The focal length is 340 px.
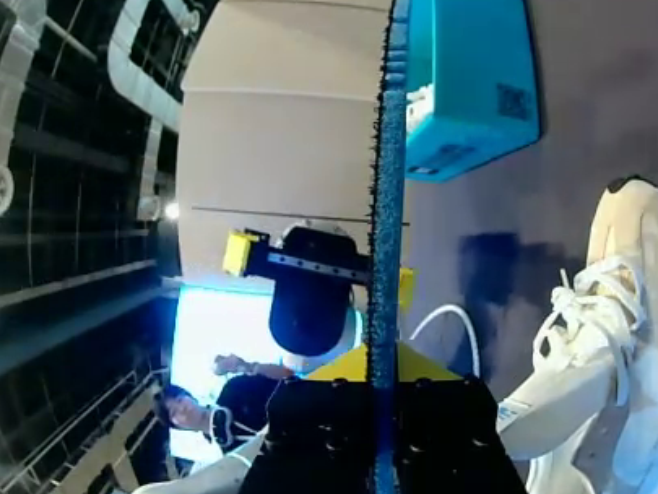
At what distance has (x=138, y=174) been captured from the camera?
15.374ft

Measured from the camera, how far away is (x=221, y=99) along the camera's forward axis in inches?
68.12

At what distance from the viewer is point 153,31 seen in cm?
387.4

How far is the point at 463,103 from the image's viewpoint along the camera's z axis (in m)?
0.33

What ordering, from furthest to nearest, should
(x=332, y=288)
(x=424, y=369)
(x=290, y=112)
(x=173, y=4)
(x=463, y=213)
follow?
(x=173, y=4) > (x=290, y=112) > (x=463, y=213) > (x=332, y=288) > (x=424, y=369)

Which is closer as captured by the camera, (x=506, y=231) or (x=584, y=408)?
(x=584, y=408)

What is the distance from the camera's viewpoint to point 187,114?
1.76m

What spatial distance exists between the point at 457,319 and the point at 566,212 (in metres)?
0.32

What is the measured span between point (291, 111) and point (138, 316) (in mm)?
4712

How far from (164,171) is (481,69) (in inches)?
221.42

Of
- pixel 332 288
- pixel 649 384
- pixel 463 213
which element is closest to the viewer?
pixel 649 384

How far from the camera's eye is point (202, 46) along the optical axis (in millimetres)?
1719

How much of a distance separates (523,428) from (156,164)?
5817 millimetres

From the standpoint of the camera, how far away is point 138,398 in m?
4.74

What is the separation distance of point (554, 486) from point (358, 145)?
5.901ft

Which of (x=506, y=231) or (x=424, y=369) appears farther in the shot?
(x=506, y=231)

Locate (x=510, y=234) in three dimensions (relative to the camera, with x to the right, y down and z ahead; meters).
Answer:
(0.237, -0.013, 0.403)

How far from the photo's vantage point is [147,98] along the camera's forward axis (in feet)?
14.12

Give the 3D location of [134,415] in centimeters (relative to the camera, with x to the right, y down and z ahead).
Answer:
(-332.6, 279.2, 451.0)

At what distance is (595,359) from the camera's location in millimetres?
139

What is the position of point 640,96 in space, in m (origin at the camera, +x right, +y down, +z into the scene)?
(0.253, -0.122, 0.172)

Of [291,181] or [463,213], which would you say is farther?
[291,181]

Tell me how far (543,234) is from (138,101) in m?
5.35
